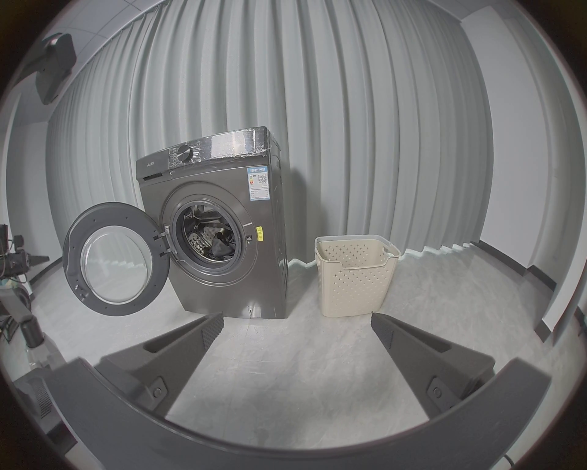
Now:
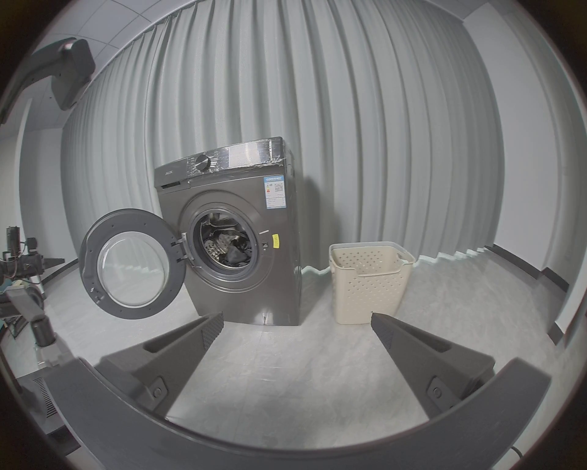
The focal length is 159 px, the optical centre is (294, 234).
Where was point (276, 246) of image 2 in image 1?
[260, 239]
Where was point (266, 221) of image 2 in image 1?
[250, 214]
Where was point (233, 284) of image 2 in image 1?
[217, 278]
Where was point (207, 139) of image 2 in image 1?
[192, 131]
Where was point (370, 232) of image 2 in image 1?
[357, 225]
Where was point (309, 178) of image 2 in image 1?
[296, 170]
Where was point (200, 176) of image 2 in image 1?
[182, 166]
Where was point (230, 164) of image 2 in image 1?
[213, 155]
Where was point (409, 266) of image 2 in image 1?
[395, 259]
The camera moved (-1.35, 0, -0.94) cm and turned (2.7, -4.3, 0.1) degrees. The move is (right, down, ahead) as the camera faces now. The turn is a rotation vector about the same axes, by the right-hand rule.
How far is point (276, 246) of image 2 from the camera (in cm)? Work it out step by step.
Same point in image 1: (260, 239)
Lens distortion: small
Corrected for the turn = (260, 239) rotated by (-2.7, 4.3, -0.1) degrees = (272, 246)
Shift in x = 272 - 276 = -4 px, too small to triangulate
Depth ≈ 58.9 cm
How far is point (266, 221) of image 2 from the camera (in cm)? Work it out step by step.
Same point in image 1: (250, 214)
Lens distortion: small
Corrected for the turn = (250, 214) rotated by (-2.7, 4.3, -0.1) degrees = (263, 222)
Shift in x = 263 - 266 = -3 px, too small to triangulate
Depth ≈ 56.1 cm
